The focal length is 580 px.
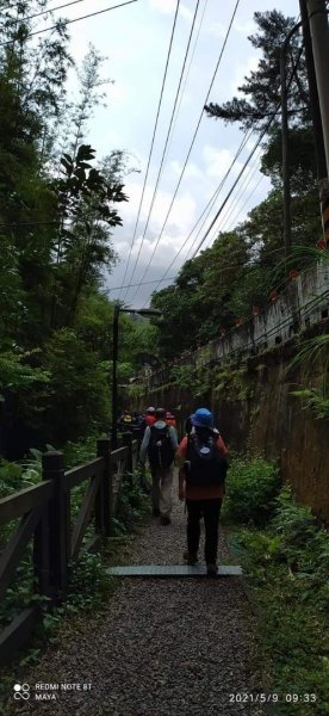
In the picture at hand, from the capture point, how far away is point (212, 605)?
4402 mm

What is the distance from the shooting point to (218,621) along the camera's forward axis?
4082 millimetres

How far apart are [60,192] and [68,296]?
34.4 ft

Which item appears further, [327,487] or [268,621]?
[327,487]

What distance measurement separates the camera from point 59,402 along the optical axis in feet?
42.9

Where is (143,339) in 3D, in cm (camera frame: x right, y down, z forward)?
(-155, -138, 4294)

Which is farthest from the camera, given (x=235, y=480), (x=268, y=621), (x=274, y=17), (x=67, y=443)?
(x=274, y=17)

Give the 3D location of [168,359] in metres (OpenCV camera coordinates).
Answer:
(0.25, 0.11, 34.84)

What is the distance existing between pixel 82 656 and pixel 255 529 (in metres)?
4.17

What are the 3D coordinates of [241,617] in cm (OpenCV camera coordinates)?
(55, 187, 415)

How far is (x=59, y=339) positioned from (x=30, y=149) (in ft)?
14.2

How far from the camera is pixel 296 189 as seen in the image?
1759cm

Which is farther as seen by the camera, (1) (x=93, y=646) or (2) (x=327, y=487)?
(2) (x=327, y=487)

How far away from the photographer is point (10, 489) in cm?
650

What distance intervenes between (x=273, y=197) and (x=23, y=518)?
1970 centimetres

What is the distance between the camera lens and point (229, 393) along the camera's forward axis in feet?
50.0

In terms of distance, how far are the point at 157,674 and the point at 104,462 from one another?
10.0ft

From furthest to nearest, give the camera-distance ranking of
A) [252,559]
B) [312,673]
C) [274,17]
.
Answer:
[274,17] > [252,559] > [312,673]

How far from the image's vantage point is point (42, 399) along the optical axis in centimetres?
1277

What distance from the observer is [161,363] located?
1400 inches

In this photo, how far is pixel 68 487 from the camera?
437 cm

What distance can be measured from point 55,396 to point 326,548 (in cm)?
866

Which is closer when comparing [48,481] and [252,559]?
[48,481]
